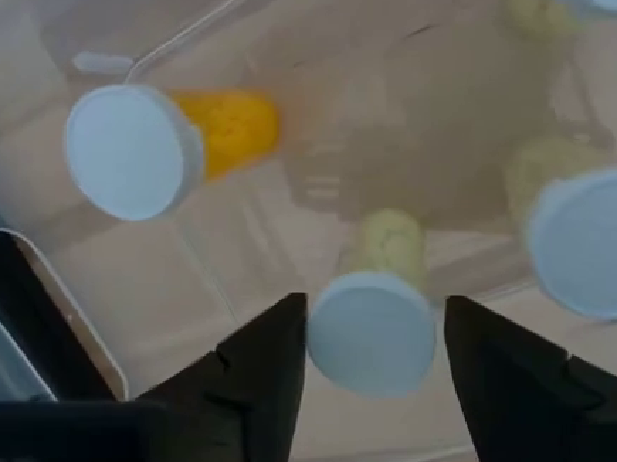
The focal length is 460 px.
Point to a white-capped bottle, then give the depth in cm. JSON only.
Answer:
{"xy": [372, 329], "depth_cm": 9.3}

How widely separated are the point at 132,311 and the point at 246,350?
0.130 metres

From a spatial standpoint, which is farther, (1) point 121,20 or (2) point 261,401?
(1) point 121,20

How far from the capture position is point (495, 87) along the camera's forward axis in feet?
0.425

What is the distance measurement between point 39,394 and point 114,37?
149 millimetres

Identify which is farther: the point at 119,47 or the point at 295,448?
the point at 295,448

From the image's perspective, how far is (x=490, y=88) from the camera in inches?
5.12

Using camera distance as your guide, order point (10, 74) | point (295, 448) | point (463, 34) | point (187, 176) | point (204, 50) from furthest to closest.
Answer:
point (295, 448) > point (10, 74) > point (204, 50) > point (463, 34) > point (187, 176)

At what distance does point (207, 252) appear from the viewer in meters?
0.172

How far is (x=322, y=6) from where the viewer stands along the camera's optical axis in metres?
0.135

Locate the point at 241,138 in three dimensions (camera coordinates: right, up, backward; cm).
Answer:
(-1.7, 2.4, -12.1)

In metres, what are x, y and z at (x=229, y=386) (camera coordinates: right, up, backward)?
(-0.011, -0.022, -0.064)

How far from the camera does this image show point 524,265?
0.143 meters

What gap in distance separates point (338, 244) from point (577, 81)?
0.087 metres

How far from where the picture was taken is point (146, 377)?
0.653 ft

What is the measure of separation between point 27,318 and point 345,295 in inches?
6.44

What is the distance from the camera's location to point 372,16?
133 millimetres

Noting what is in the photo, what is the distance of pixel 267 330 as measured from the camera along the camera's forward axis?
0.275ft
